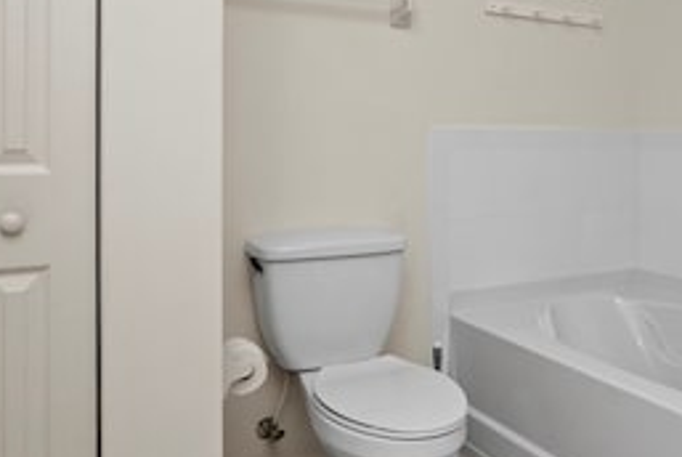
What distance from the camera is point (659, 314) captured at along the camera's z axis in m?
2.40

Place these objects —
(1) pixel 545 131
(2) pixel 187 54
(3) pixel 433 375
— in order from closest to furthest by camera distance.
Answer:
(2) pixel 187 54
(3) pixel 433 375
(1) pixel 545 131

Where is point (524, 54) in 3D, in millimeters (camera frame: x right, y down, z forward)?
(633, -598, 2427)

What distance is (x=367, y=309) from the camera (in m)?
2.09

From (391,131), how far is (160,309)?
102cm

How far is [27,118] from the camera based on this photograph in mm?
1432

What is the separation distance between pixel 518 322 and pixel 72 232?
4.44 feet

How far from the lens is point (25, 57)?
1414 millimetres

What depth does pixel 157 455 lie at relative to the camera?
5.16ft

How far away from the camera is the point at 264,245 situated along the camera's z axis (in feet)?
6.66

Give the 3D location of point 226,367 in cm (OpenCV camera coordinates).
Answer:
(-25, 32, 188)

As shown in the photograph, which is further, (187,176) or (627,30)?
(627,30)

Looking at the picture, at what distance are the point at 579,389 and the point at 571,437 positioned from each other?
5.5 inches

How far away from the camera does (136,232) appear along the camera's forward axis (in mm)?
1489

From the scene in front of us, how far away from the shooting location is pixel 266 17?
2.11m

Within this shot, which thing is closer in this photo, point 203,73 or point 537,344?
point 203,73

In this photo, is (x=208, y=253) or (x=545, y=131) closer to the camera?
(x=208, y=253)

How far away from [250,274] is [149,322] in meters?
0.64

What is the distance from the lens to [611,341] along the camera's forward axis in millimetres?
2461

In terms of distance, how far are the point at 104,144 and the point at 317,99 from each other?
0.86 m

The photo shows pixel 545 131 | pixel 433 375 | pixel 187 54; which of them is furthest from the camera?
pixel 545 131

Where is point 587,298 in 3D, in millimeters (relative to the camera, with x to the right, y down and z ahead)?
(861, 241, 2489)

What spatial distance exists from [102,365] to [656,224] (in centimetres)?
191
